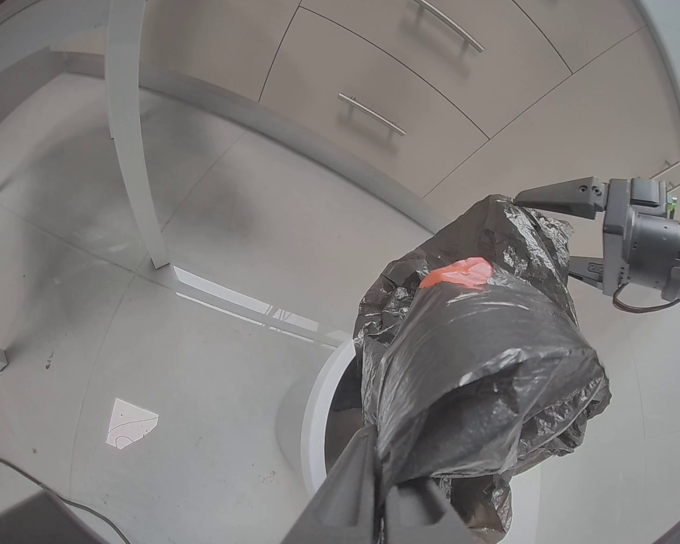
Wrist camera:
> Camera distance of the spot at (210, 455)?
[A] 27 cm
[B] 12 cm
A
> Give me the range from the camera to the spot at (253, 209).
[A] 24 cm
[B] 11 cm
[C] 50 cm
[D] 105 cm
C
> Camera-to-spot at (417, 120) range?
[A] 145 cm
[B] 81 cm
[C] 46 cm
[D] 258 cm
C
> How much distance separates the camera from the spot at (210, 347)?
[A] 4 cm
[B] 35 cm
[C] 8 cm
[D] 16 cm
B
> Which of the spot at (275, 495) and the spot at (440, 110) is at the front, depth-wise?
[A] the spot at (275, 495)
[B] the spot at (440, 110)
A
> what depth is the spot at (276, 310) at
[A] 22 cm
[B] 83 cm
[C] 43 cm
C
